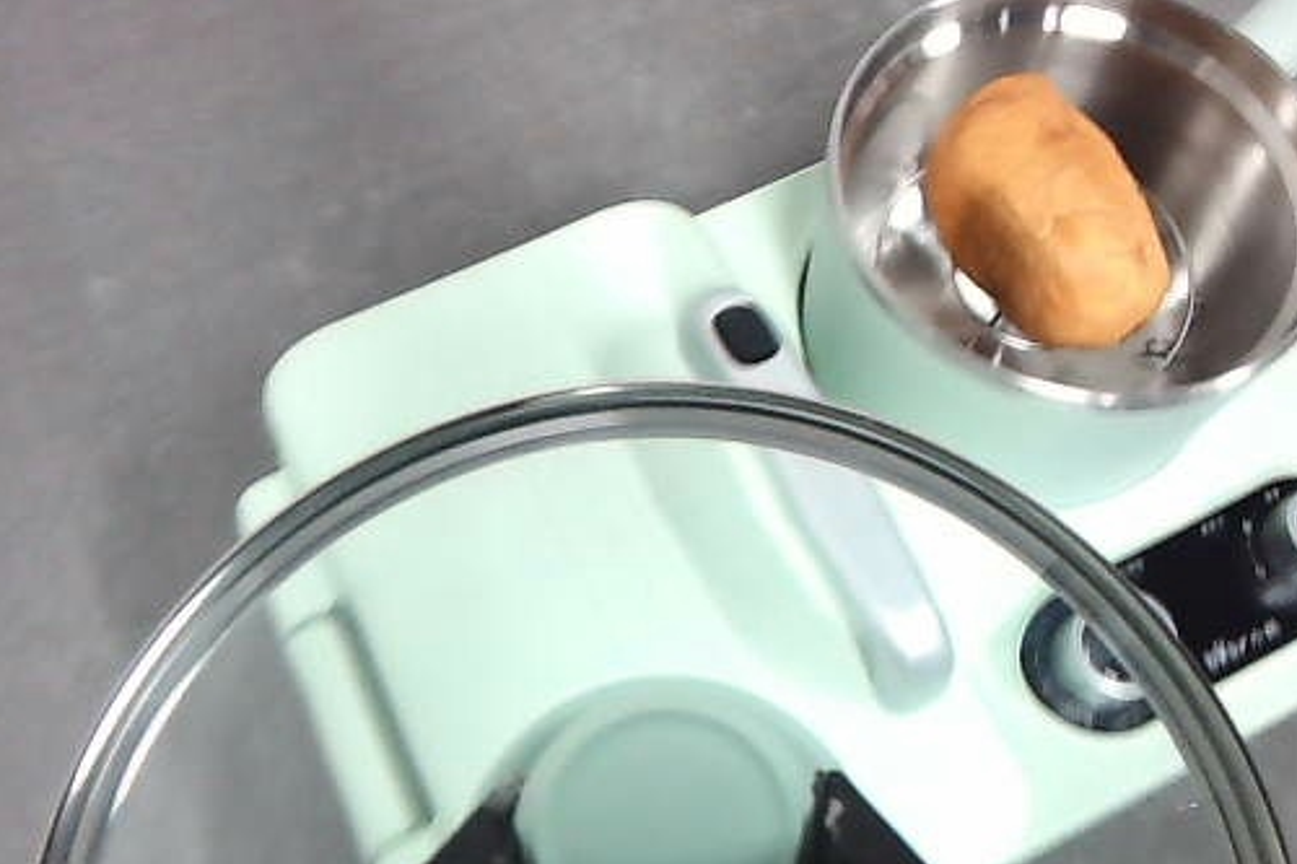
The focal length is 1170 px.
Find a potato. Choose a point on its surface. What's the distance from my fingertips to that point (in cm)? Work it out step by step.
Where the fingertips would meet: pixel (677, 821), depth ≈ 12.3 cm
Potato: pixel (1044, 206), depth ≈ 35.9 cm
Ahead = object depth − fingertip depth = 35.9 − 12.3 = 23.6 cm
Right of the fingertips ≈ 11.3 cm
Down from the fingertips ≈ -13.1 cm
Distance = √(ahead² + right² + down²) = √(23.6² + 11.3² + (-13.1)²) = 29.3 cm
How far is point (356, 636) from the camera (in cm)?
38.0
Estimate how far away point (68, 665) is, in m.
0.45
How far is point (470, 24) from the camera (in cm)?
56.1
